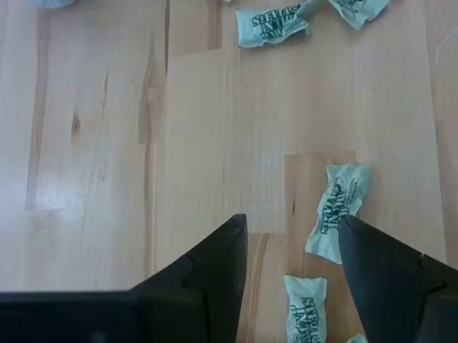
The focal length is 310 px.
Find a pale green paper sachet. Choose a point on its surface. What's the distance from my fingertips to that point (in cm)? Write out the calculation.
Where the fingertips would meet: pixel (294, 228), depth ≈ 11.0 cm
Pale green paper sachet: pixel (306, 290), depth ≈ 17.3 cm
Ahead = object depth - fingertip depth = 17.3 - 11.0 = 6.3 cm
Right of the fingertips ≈ 1.3 cm
Down from the fingertips ≈ 4.6 cm
Straight-line distance = √(ahead² + right² + down²) = √(6.3² + 1.3² + 4.6²) = 7.9 cm
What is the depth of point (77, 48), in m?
0.255
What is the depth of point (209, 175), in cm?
20.6
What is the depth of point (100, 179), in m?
0.231
